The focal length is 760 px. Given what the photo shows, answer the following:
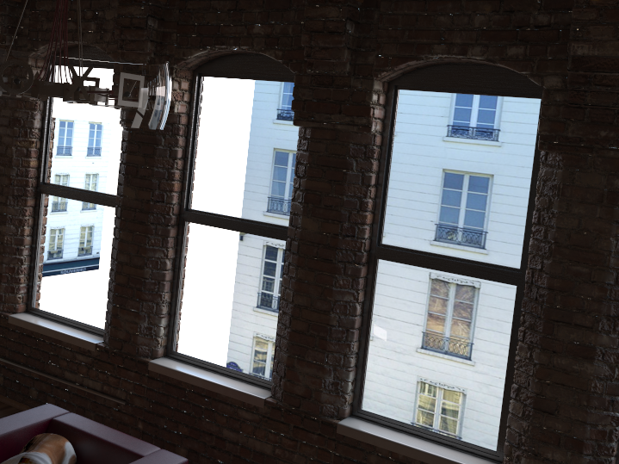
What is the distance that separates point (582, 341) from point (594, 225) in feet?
1.89

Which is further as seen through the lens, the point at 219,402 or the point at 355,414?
the point at 219,402

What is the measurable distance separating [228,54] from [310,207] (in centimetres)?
124

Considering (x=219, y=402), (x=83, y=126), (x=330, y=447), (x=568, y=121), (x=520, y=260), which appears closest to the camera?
(x=568, y=121)

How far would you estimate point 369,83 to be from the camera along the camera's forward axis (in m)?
4.28

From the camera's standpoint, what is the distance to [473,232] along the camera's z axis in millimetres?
4291

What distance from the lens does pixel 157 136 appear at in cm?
514

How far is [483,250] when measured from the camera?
14.0ft

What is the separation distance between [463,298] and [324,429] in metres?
1.15

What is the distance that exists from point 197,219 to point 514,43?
2415mm

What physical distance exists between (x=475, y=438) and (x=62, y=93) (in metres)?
3.08

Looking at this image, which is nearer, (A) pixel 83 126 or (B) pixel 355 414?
(B) pixel 355 414

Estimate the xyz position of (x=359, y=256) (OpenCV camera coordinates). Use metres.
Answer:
(0.29, 0.14, 4.50)

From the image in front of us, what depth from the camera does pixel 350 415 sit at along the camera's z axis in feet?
15.4

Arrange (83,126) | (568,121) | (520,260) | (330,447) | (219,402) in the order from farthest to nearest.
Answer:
1. (83,126)
2. (219,402)
3. (330,447)
4. (520,260)
5. (568,121)

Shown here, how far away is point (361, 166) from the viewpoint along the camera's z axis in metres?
4.44

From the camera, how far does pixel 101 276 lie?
18.7 feet

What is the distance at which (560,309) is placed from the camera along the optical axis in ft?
12.8

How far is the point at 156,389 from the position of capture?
17.3 feet

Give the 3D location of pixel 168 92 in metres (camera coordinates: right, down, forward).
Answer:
(-0.49, -0.48, 2.61)

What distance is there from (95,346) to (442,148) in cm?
289

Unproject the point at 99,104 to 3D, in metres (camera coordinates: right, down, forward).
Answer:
(-0.65, -0.39, 2.33)
